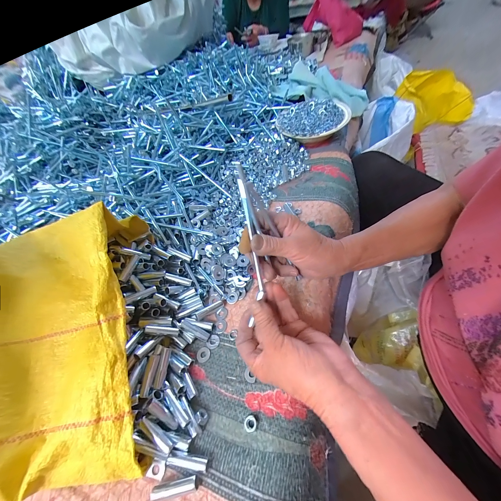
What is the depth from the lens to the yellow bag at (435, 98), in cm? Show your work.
Opposite edges: (395, 94), (472, 95)
True span parallel to the image plane ≈ 30.8 cm
Apparent span = √((472 - 395)² + (95 - 94)²) = 77 px
Focal length ≈ 220 px
Distance from the camera = focal length × true span / apparent span = 220 × 30.8 / 77 = 88.0 cm
